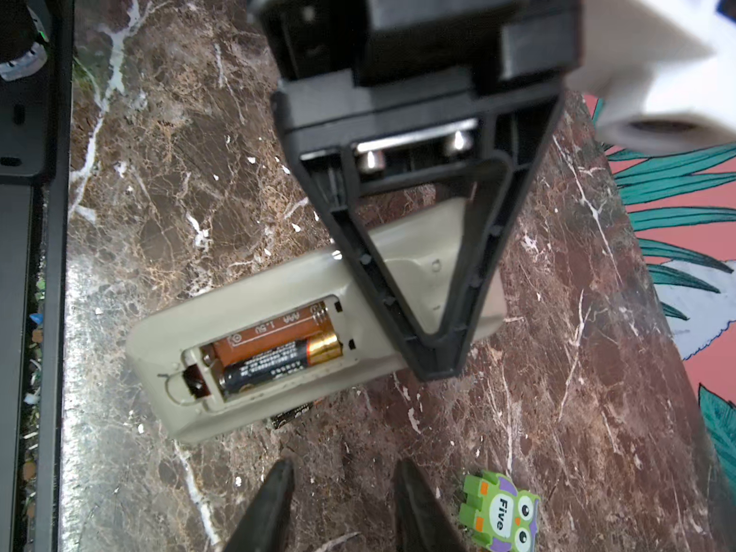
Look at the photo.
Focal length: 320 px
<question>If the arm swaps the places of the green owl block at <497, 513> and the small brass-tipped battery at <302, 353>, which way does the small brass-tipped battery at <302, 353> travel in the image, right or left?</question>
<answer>Right.</answer>
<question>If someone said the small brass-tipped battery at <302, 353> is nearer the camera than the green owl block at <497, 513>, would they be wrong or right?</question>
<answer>Right.</answer>
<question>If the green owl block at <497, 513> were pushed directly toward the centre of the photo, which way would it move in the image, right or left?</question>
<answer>Left.</answer>
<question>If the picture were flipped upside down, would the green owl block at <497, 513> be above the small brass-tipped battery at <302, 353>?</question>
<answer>Yes.</answer>
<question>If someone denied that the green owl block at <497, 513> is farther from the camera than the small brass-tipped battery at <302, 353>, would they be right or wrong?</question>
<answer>Wrong.</answer>
